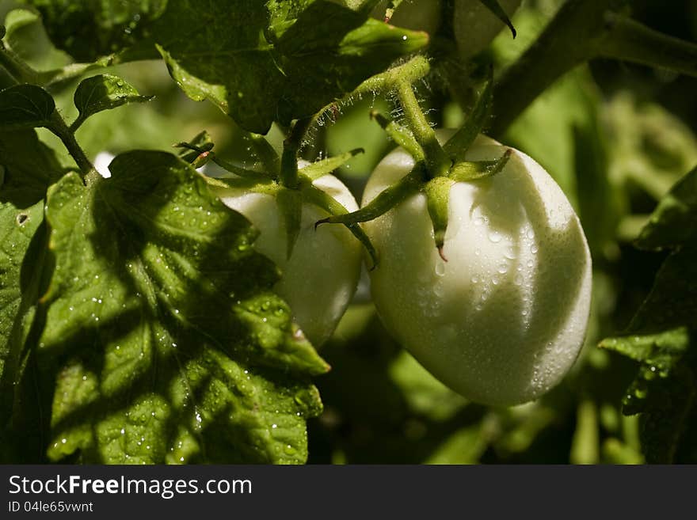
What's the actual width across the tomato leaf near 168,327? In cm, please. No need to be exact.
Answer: 5
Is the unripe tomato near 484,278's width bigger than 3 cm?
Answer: Yes.
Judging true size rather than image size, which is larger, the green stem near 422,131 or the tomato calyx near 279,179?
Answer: tomato calyx
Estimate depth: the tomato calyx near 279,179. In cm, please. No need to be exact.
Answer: 32
